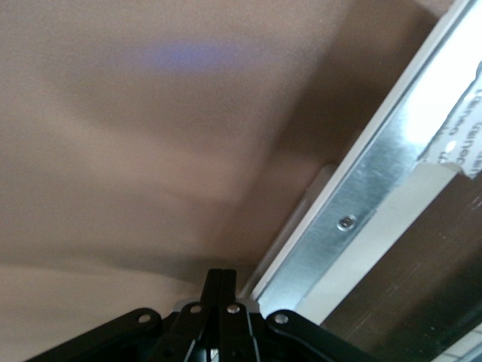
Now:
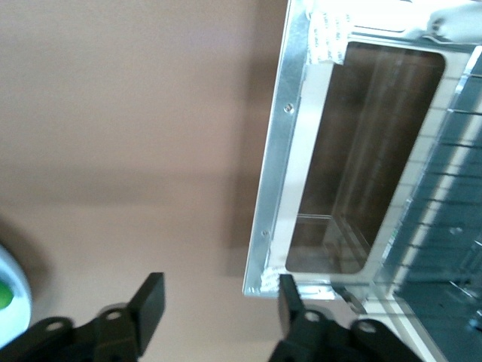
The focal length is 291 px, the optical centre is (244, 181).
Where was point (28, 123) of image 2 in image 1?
out of view
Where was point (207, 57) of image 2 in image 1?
[215, 66]
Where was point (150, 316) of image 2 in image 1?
on the gripper
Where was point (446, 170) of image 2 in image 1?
out of view
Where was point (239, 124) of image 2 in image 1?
[231, 200]
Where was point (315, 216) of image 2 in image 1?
hidden
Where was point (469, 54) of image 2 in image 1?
out of view
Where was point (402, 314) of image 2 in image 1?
out of view
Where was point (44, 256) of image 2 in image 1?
out of view
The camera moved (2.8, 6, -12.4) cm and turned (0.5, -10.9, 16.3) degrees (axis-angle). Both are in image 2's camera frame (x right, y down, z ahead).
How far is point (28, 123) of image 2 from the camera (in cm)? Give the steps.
Match in image 1: out of view, so can't triangulate
Estimated depth: about 23.9 cm
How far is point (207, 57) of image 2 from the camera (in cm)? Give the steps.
Match in image 1: (215, 66)
Lens distortion: small
Without the rotation = (215, 66) rotated by (-0.5, 10.9, -16.3) degrees = (239, 75)
Shift in x = 239 - 207 = 32 px
Pixels from centre = 239 - 244 = -5 px
Depth = (focal length * move right - pixels from centre * move ahead) / shift = (291 * 2.8 - (-5) * (-12.4)) / 32 = (814.8 - 62) / 32 = 752.8 / 32 = 23.5 cm
